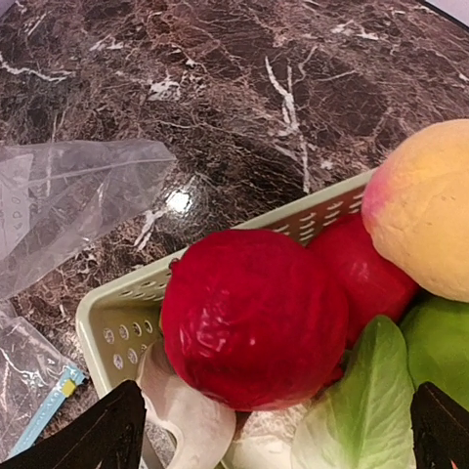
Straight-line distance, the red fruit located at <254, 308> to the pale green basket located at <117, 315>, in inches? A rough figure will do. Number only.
4
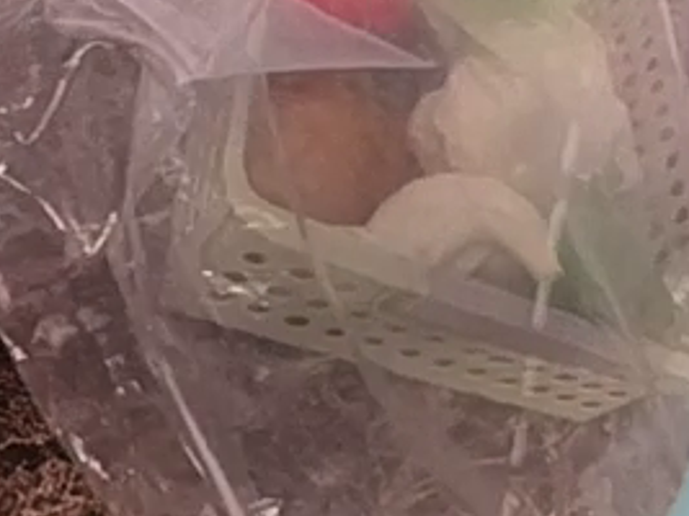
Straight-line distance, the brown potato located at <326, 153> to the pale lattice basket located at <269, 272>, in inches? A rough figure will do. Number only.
2
